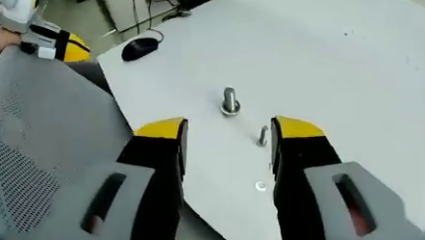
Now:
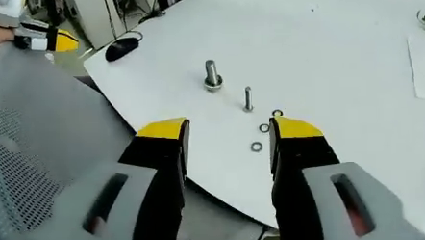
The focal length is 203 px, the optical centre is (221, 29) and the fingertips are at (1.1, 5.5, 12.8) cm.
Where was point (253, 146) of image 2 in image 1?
[260, 185]
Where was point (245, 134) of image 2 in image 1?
[255, 170]
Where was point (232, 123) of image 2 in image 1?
[243, 157]
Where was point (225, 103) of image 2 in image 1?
[238, 132]
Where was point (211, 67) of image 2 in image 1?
[230, 95]
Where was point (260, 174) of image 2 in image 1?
[262, 212]
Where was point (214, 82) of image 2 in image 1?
[231, 108]
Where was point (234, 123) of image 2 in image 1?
[245, 157]
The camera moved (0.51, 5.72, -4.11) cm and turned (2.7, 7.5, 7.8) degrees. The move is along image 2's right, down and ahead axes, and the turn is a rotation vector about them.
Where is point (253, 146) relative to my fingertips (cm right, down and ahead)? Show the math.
In image 1: (260, 185)
Lens distortion: too large to triangulate
Estimated depth ~ 28.4 cm
Right of the camera ~ 5.2 cm
Down from the camera ~ 18.8 cm
Offset = (right, down, depth) - fingertips = (5.2, 18.8, 28.4) - (1.1, 5.5, 12.8) = (4.1, 13.3, 15.6) cm
Would the fingertips close on that exact spot? no
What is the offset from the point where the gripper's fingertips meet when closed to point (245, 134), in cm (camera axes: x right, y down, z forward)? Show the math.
In image 1: (255, 170)
Lens distortion: too large to triangulate
Estimated depth ~ 30.6 cm
Right of the camera ~ 4.1 cm
Down from the camera ~ 17.6 cm
Offset = (right, down, depth) - fingertips = (4.1, 17.6, 30.6) - (1.1, 5.5, 12.8) = (3.0, 12.1, 17.8) cm
Would the fingertips close on that exact spot? no
